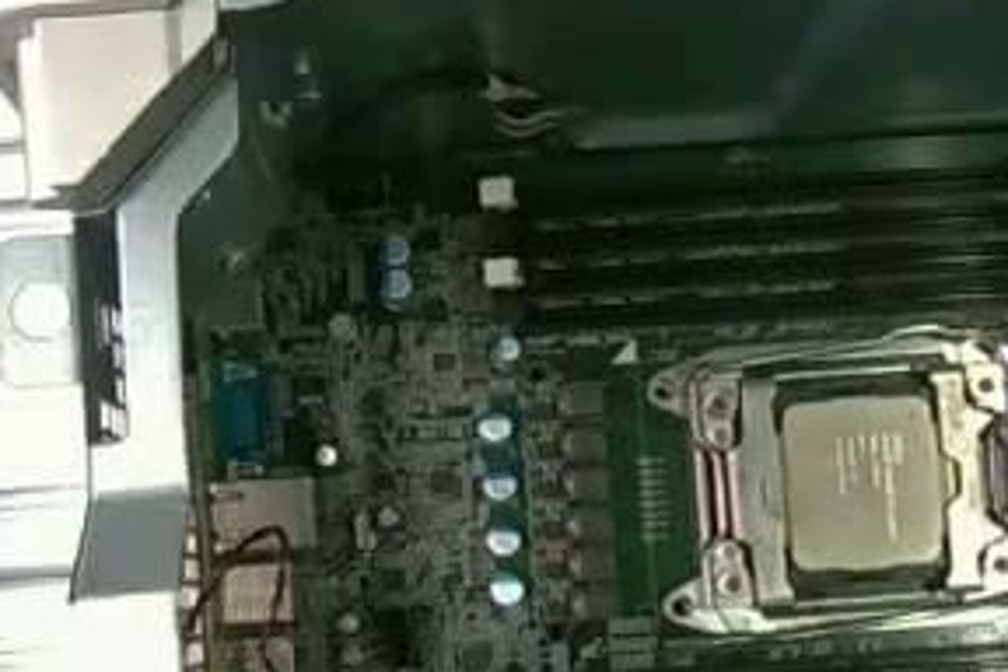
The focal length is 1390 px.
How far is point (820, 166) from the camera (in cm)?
36.1
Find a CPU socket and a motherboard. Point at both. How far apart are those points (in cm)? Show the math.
CPU socket: pixel (855, 460), depth ≈ 35.3 cm
Motherboard: pixel (785, 617), depth ≈ 35.6 cm
Offset in the image plane ≈ 4.4 cm
Depth offset = 35.6 − 35.3 = 0.3 cm
Straight-line distance = √(offset in the image plane² + depth offset²) = √(4.4² + 0.3²) = 4.4 cm
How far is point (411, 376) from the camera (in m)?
0.359
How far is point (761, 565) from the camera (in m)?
0.353
